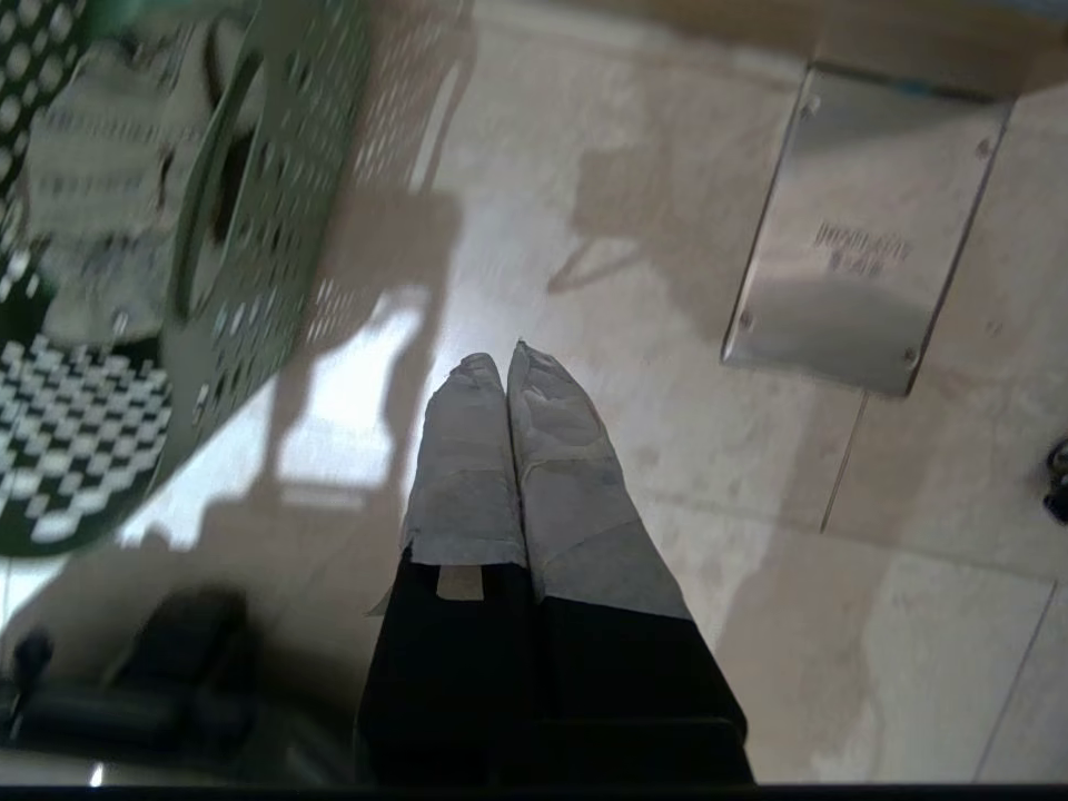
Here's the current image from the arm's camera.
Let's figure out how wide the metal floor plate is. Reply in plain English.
Looks like 15.4 cm.
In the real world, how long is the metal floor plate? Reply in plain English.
Approximately 22.7 cm.
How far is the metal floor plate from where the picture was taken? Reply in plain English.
Maybe 54.7 cm.
